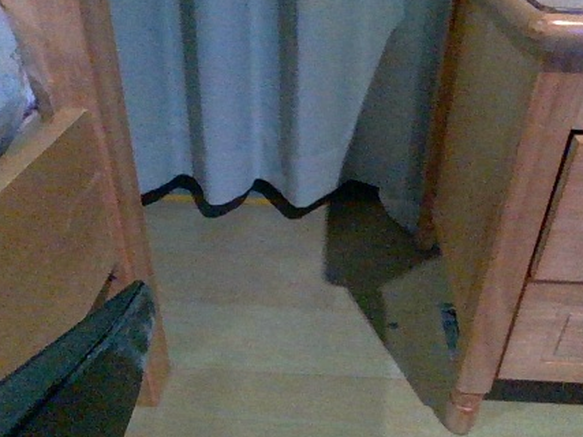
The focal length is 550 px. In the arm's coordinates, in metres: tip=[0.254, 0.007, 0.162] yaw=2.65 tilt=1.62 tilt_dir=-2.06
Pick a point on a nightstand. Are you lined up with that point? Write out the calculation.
Nightstand: pixel (524, 116)
Spot straight below the gripper: below the picture
Offset right in the picture ~ 0.150 m
Offset up in the picture ~ 0.314 m
Picture right, in the arm's axes = (cos(yaw), sin(yaw)) = (cos(2.65), sin(2.65)) = (-0.882, 0.472)
Picture up, in the arm's axes = (-sin(yaw), cos(yaw)) = (-0.472, -0.882)
Move = offset right * picture right + offset up * picture up = 0.150 * (-0.882, 0.472) + 0.314 * (-0.472, -0.882) = (-0.281, -0.206) m
Target = tip + move = (0.254, 0.007) + (-0.281, -0.206) = (-0.027, -0.199) m
Length of the move = sqrt((-0.281)**2 + (-0.206)**2) = 0.348 m
Lined up (within 0.02 m)? 0.348 >= 0.02, so no
